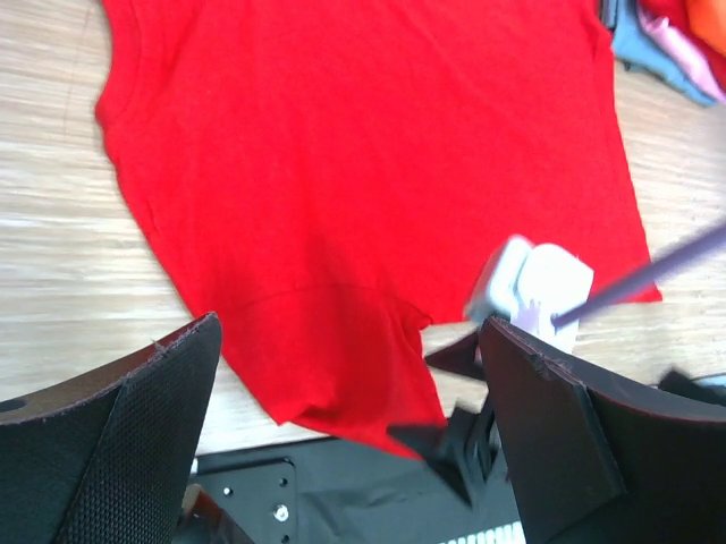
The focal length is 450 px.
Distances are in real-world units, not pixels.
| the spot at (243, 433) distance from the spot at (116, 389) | 268 mm |
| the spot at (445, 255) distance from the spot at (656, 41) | 460 mm |
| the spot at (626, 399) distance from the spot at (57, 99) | 382 mm |
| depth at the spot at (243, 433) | 334 mm |
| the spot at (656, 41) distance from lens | 593 mm |
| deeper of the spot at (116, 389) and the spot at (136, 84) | the spot at (136, 84) |
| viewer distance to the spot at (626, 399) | 80 mm |
